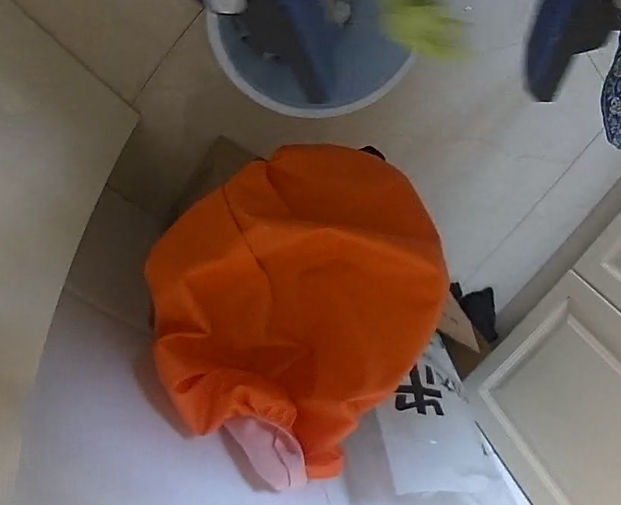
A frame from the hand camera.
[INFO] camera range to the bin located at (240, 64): 48.7 centimetres
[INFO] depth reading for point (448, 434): 59.9 centimetres
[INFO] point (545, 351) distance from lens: 94.8 centimetres
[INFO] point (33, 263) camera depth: 33.5 centimetres
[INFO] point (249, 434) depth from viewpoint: 47.8 centimetres
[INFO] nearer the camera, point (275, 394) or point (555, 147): point (275, 394)
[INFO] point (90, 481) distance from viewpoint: 35.1 centimetres
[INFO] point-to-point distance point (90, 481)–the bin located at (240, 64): 44.0 centimetres
